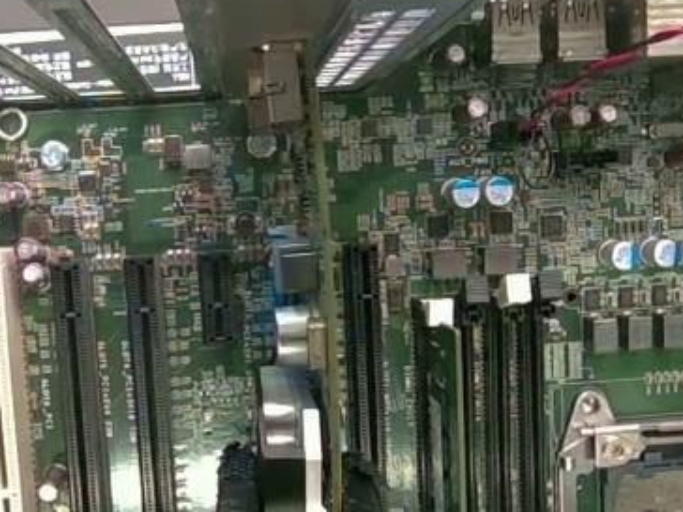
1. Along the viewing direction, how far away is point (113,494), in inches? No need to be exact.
8 inches
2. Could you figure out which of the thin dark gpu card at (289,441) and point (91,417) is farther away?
Point (91,417)
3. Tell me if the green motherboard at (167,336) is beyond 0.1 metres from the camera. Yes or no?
Yes
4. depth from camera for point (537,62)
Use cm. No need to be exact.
21 centimetres
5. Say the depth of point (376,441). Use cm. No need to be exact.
22 centimetres
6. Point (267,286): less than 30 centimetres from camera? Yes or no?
Yes
